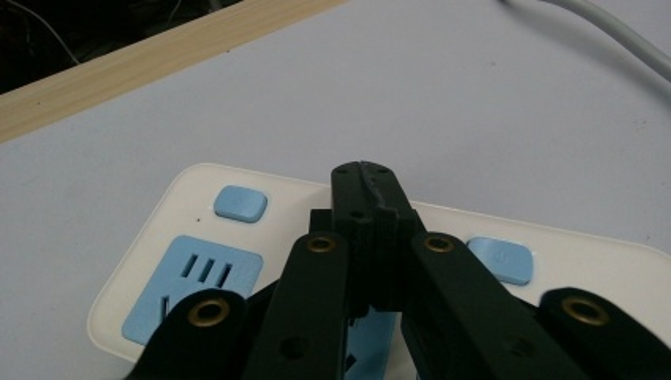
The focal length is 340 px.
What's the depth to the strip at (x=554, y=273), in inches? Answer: About 4 inches.
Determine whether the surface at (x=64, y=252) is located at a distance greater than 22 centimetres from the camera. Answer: No.
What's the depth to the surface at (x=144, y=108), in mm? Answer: About 205 millimetres.
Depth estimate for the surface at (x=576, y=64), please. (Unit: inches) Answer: About 7 inches.
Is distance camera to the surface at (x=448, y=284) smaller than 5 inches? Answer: Yes.
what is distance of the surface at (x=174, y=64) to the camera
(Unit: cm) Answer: About 26 centimetres.
